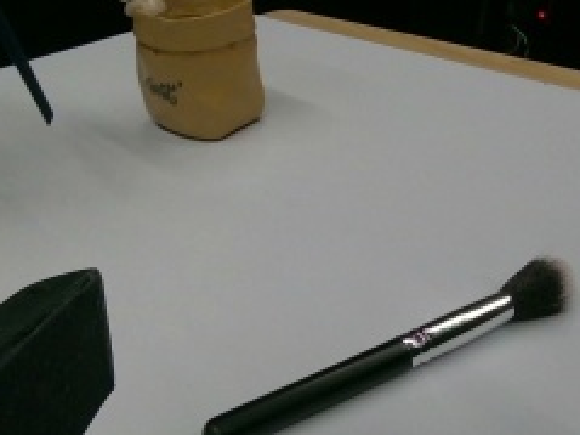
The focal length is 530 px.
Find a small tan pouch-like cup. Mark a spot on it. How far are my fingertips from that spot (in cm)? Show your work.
Where the fingertips would meet: at (361, 298), depth ≈ 11.2 cm
Small tan pouch-like cup: at (200, 81), depth ≈ 32.0 cm
Ahead = object depth − fingertip depth = 32.0 − 11.2 = 20.8 cm
Right of the fingertips ≈ -8.1 cm
Down from the fingertips ≈ -11.9 cm
Straight-line distance = √(ahead² + right² + down²) = √(20.8² + (-8.1)² + (-11.9)²) = 25.3 cm
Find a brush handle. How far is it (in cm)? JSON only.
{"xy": [319, 392], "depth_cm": 17.3}
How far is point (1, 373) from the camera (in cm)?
6.0
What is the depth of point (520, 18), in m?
1.77
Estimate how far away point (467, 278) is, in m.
0.23
